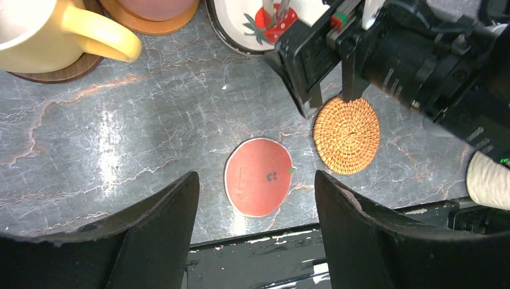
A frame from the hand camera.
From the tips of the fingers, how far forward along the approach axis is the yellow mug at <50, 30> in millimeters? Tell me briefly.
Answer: 45 mm from the fingertips.
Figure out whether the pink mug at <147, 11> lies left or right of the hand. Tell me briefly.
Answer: Looks like left.
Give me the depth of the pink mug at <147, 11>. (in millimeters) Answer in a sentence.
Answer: Its depth is about 193 mm.
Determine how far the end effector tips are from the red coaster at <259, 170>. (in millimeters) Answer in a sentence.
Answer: The red coaster at <259, 170> is 137 mm away.
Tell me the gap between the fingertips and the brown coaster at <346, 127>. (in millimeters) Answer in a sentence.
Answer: It measures 205 mm.
